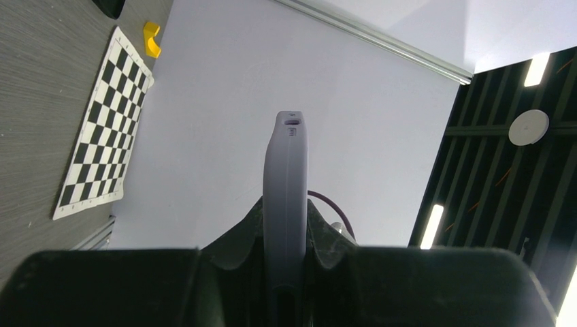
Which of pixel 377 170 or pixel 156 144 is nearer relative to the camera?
pixel 156 144

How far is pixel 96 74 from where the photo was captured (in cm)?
47.4

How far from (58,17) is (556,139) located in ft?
7.51

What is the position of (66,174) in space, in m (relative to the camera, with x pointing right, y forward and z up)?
(-0.362, 0.473, -0.017)

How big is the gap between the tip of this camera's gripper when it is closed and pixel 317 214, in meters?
0.04

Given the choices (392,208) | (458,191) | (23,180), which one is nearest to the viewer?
(23,180)

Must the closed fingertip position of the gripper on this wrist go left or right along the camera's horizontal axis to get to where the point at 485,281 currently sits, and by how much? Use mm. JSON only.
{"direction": "right", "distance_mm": 25}

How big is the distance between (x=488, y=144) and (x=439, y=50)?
1.71 meters

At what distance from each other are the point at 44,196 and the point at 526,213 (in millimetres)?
2205

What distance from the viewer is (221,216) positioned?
87.5 cm

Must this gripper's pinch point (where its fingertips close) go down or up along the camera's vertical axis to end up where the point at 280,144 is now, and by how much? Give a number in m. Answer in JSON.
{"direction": "up", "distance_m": 0.024}

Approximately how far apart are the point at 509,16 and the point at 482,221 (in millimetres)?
1820

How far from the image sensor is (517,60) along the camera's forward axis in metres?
0.82

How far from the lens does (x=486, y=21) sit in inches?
27.61

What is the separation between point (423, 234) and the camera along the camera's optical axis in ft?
8.54

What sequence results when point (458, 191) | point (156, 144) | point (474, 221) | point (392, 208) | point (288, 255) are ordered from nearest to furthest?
point (288, 255)
point (156, 144)
point (392, 208)
point (474, 221)
point (458, 191)

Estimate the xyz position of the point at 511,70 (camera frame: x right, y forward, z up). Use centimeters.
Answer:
(168.7, 219.8, 70.8)

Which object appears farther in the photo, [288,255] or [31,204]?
[31,204]

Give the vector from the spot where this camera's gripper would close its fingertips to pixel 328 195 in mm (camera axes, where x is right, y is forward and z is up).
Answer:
(130, 788, -83)

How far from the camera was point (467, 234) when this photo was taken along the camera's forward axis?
2.17 meters

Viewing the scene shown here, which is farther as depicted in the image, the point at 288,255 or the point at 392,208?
the point at 392,208

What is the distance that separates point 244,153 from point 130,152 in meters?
0.31

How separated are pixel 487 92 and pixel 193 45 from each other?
8.093 feet

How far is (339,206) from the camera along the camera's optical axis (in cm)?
94.9

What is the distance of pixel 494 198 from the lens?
6.787 feet

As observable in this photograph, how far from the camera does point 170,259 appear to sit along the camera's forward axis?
33mm

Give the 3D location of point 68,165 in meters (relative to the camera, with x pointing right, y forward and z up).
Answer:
(-0.357, 0.471, -0.003)
